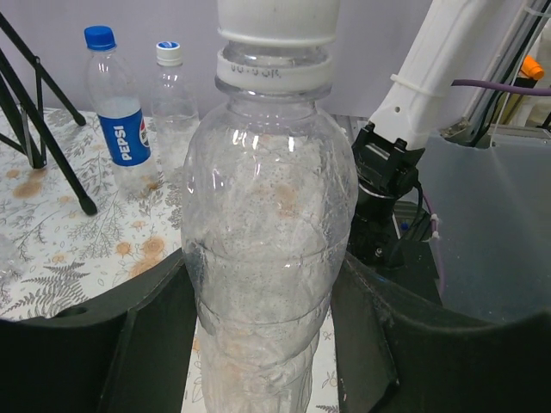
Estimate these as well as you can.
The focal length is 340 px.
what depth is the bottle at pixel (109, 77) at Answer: Looks like 0.399 m.
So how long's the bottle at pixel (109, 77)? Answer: 0.237 m.
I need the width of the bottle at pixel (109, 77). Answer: About 0.054 m.
